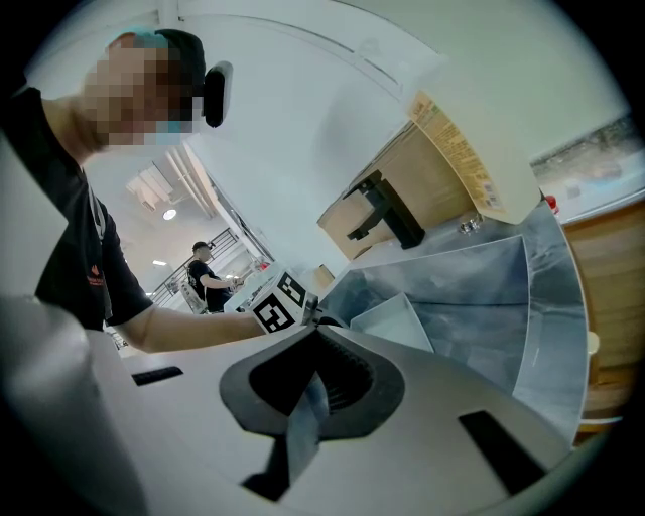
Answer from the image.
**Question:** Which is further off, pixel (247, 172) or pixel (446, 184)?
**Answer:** Pixel (247, 172)

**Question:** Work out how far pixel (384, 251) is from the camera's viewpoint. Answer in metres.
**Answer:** About 0.391 m

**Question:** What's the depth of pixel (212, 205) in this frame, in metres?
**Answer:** About 5.845 m

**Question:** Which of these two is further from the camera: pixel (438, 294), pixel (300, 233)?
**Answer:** Pixel (300, 233)

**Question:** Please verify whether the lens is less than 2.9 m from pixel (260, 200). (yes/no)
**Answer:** Yes

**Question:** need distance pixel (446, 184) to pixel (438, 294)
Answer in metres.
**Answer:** About 0.223 m

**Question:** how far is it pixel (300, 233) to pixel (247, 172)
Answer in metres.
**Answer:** About 0.652 m

